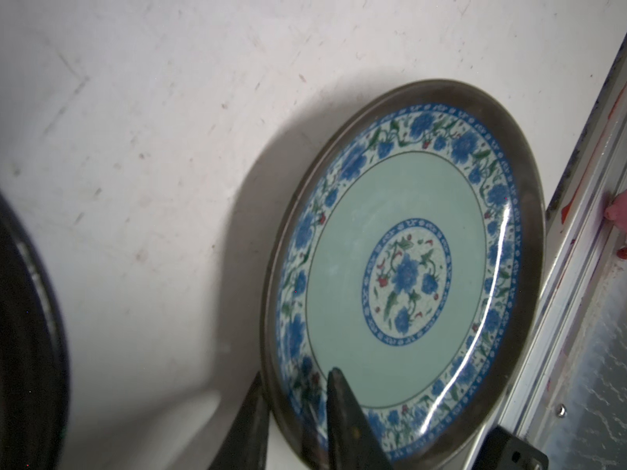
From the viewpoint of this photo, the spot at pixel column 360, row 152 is 93 mm away.
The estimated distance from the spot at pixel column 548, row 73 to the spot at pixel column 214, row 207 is 200 mm.
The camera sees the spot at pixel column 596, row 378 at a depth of 244 mm.
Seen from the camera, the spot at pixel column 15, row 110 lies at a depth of 56 mm.
